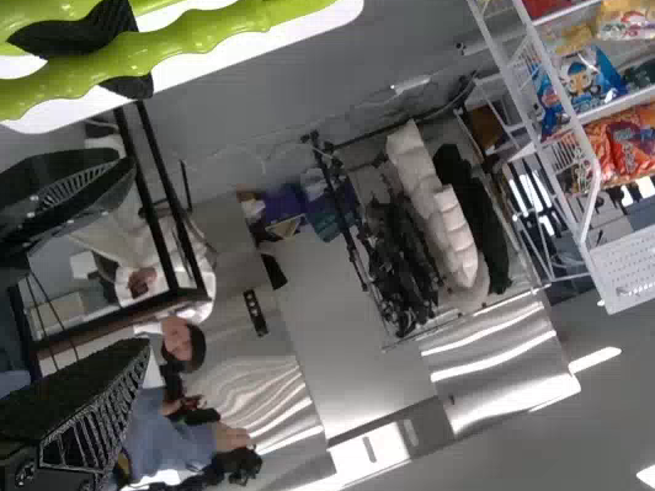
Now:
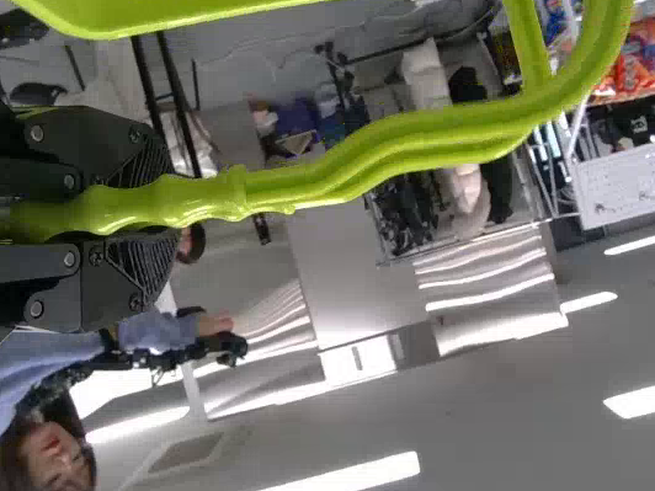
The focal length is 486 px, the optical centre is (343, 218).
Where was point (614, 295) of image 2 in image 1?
[619, 350]
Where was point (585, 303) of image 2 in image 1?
[591, 361]
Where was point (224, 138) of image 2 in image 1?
[214, 230]
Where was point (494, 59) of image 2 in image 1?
[472, 133]
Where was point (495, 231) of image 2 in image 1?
[497, 303]
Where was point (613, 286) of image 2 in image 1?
[616, 339]
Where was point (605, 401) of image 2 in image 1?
[637, 474]
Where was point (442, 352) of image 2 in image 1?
[456, 430]
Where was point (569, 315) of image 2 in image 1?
[578, 376]
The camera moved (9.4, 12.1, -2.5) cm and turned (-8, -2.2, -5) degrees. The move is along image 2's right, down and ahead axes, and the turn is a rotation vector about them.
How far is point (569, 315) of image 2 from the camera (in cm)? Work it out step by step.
In image 1: (578, 376)
Lens distortion: small
With the camera's turn undone = (578, 376) rotated by (8, 2.2, 5) degrees = (580, 326)
Disparity in x = 580 - 569 = 11 px
Pixels from centre = 580 - 343 = 237 px
Depth = (focal length · move right - pixels from centre · move ahead) / disparity = (486 · 9.4 - 237 · (-2.5)) / 11 = (4568.4 - (-592.5)) / 11 = 5160.9 / 11 = 469.2 cm
